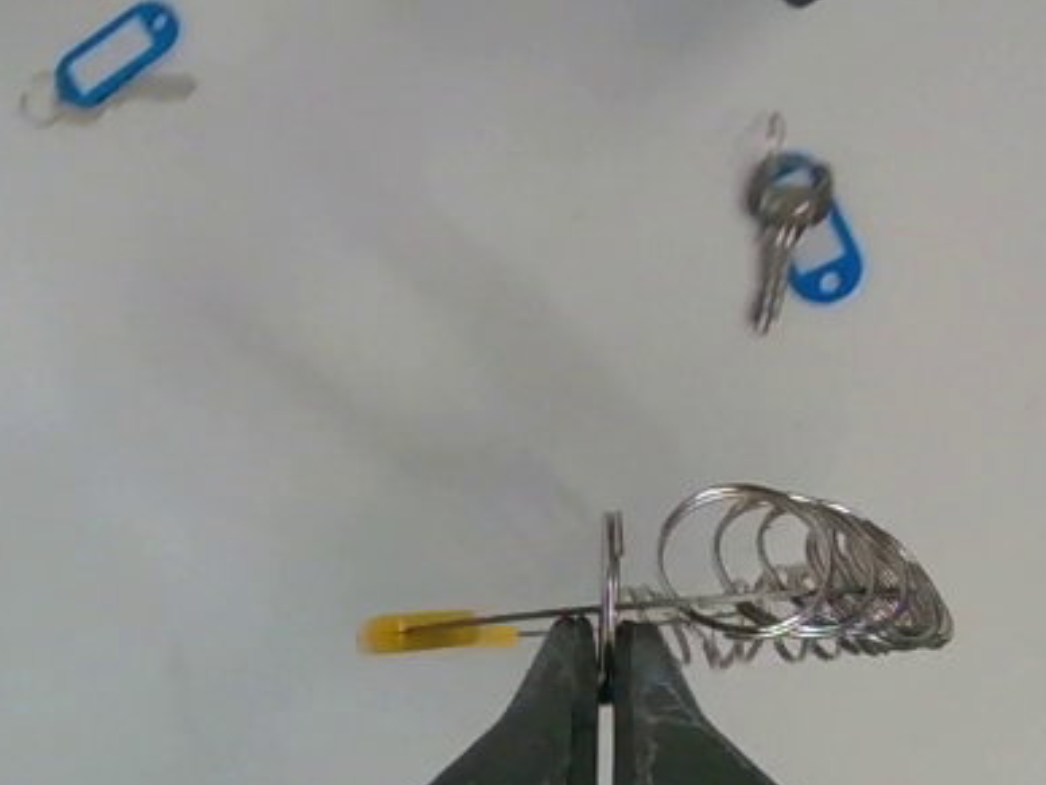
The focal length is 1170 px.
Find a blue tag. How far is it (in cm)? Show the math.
Position in the image: (133, 39)
Opposite edges: (59, 96), (174, 12)
Size in pixels = sqrt((174 - 59)^2 + (96 - 12)^2) = 142 px
Physical size ≈ 4.9 cm
Depth = focal length * physical size / size in pixels = 1170 * 4.9 / 142 = 40.4 cm
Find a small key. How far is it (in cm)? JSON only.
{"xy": [793, 198], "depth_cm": 34.4}
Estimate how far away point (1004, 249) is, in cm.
33.1
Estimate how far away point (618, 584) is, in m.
0.327
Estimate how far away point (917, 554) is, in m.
0.324
